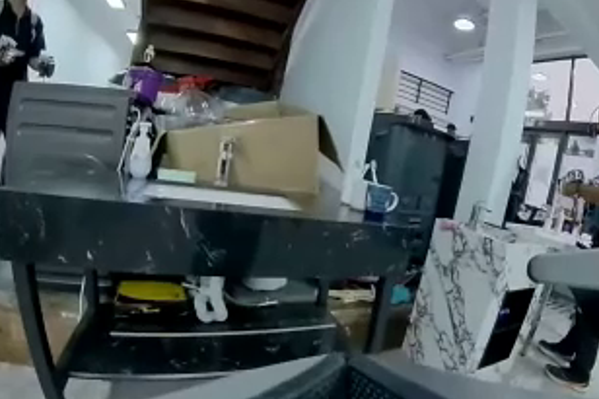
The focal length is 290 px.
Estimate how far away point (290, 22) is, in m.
2.193
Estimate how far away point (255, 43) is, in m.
2.332
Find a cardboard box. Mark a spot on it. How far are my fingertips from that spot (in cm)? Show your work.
Where the fingertips would meet: at (363, 349), depth: about 11.0 cm
Cardboard box: at (281, 141), depth: about 105.4 cm
Forward = object depth - fingertip depth = 105.4 - 11.0 = 94.4 cm
Right of the fingertips: about -23.8 cm
Down from the fingertips: about -32.7 cm
Straight-line distance = sqrt(forward^2 + right^2 + down^2) = sqrt(94.4^2 + (-23.8)^2 + (-32.7)^2) = 102.7 cm
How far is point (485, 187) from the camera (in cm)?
166.5
